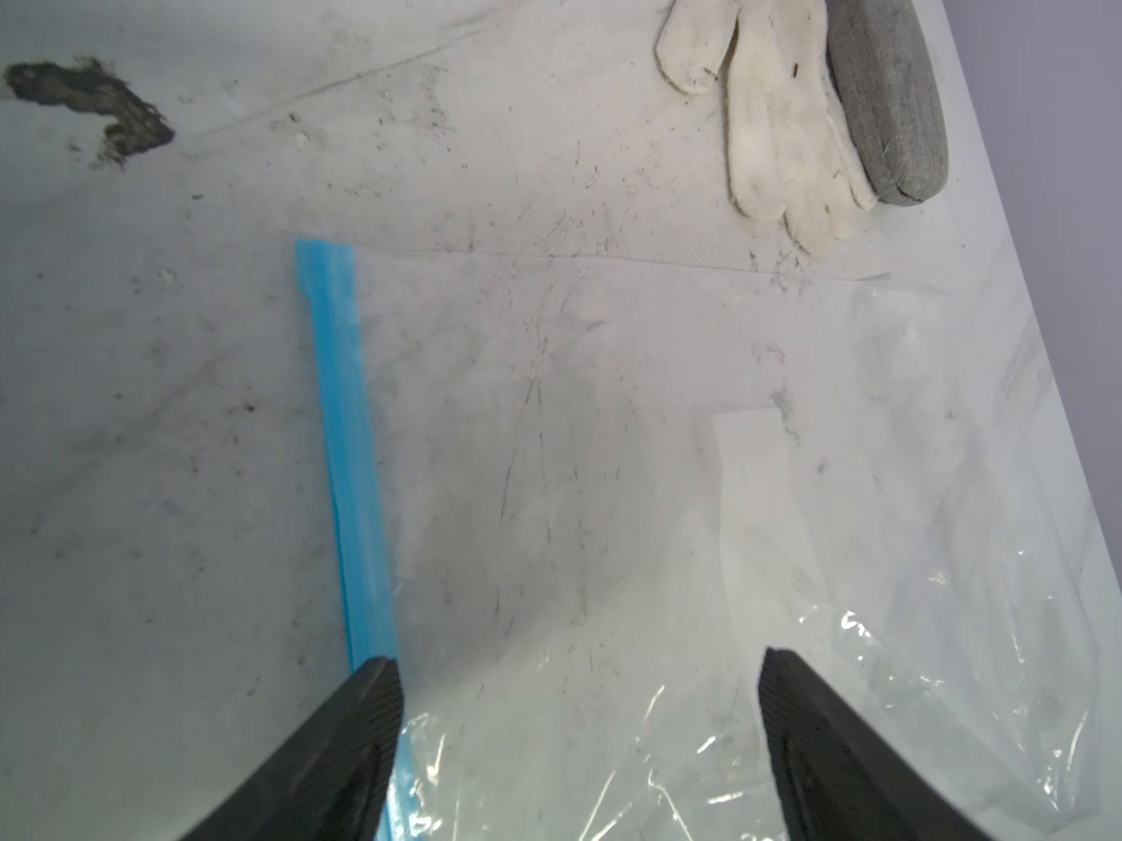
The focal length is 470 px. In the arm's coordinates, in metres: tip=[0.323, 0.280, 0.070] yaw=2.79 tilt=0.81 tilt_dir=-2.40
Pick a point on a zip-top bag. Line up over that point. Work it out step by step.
Zip-top bag: pixel (604, 472)
Going straight down, the gripper lands at: (492, 627)
Offset right in the image ≈ 0.041 m
Offset up in the image ≈ 0.046 m
Image right, in the arm's axes = (cos(yaw), sin(yaw)) = (cos(2.79), sin(2.79)) = (-0.939, 0.344)
Image up, in the arm's axes = (-sin(yaw), cos(yaw)) = (-0.344, -0.939)
Move = offset right × image right + offset up × image up = 0.041 × (-0.939, 0.344) + 0.046 × (-0.344, -0.939) = (-0.054, -0.029) m
New position = tip + move = (0.323, 0.280) + (-0.054, -0.029) = (0.269, 0.251) m
Length of the move = √((-0.054)² + (-0.029)²) = 0.061 m
Lined up to begin with (within 0.02 m)? 0.061 ≥ 0.02, so no
